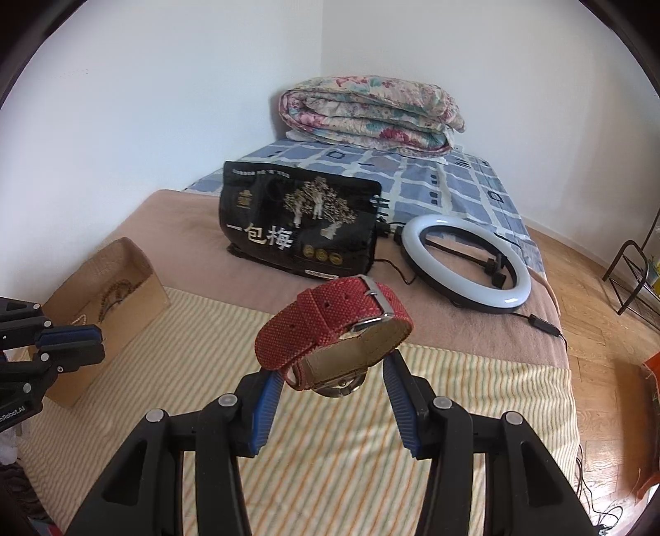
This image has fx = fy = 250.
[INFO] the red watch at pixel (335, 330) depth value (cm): 7.6
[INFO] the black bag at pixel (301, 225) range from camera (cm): 32.6
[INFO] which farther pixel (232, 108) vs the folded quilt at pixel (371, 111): folded quilt at pixel (371, 111)
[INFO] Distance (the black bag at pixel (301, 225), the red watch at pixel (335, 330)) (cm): 27.0
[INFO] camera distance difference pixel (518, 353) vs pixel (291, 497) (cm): 10.6
